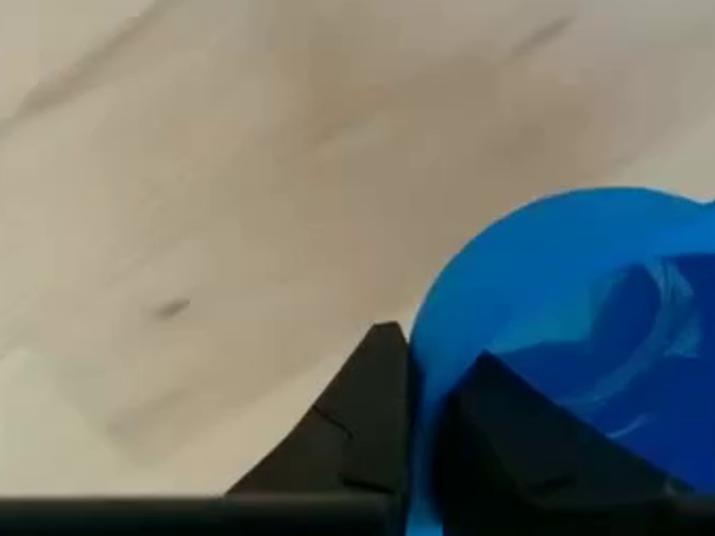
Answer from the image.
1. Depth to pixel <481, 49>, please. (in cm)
That's 14.9cm.
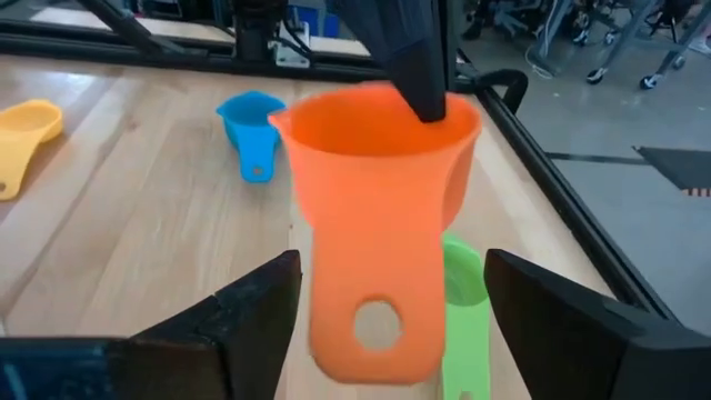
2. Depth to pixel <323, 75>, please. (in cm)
That's 55.5cm.
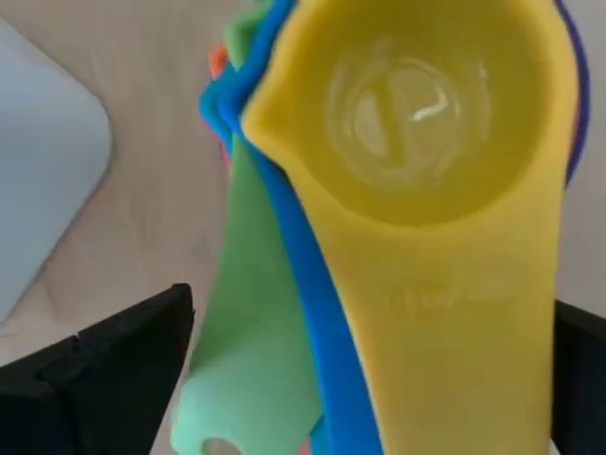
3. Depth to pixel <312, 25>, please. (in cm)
That's 8.1cm.
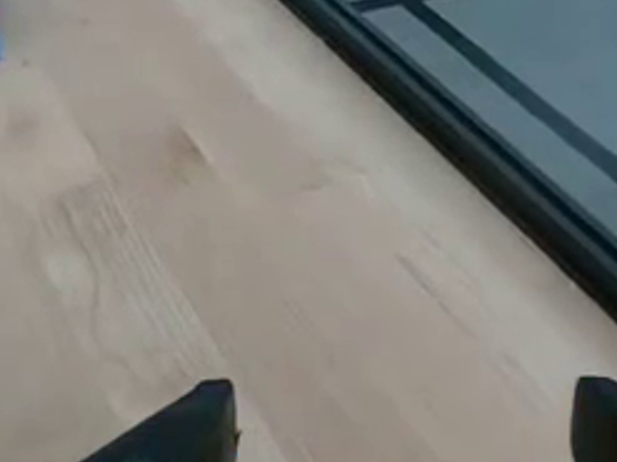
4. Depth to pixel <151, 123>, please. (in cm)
That's 42.8cm.
